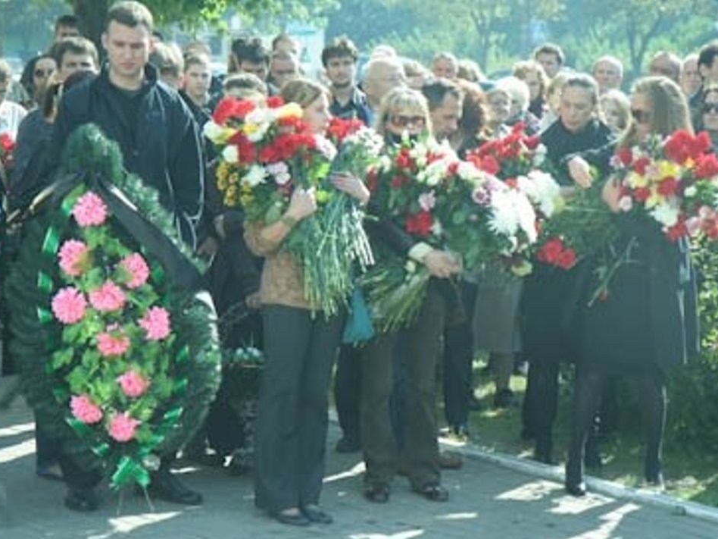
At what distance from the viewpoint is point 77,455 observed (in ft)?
46.9

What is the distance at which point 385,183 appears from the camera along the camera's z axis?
15.4 meters

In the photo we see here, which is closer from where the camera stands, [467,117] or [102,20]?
[467,117]

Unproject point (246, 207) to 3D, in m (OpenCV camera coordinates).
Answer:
(-0.53, -0.29, 14.59)

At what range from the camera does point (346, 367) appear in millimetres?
17640

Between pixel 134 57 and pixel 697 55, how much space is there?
10399 mm

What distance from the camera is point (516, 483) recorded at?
1658cm

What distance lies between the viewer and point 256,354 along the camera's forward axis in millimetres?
16387

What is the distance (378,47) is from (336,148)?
1096cm

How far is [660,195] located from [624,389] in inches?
123

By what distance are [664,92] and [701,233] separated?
93cm

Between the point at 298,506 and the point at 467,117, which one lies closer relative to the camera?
the point at 298,506

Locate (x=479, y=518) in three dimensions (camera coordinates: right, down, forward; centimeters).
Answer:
(59, 122, 1521)

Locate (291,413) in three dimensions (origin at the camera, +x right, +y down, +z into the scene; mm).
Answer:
(-324, 689, 14812)

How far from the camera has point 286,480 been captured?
14785mm

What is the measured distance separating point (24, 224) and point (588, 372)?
3.41m

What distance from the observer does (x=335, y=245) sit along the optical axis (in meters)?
14.6

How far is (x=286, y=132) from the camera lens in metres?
14.4

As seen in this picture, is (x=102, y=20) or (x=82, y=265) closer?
(x=82, y=265)

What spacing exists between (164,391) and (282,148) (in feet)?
4.13

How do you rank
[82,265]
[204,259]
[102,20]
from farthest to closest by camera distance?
1. [102,20]
2. [204,259]
3. [82,265]

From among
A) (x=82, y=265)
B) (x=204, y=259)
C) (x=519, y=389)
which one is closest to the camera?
(x=82, y=265)

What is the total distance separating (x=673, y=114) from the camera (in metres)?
16.3
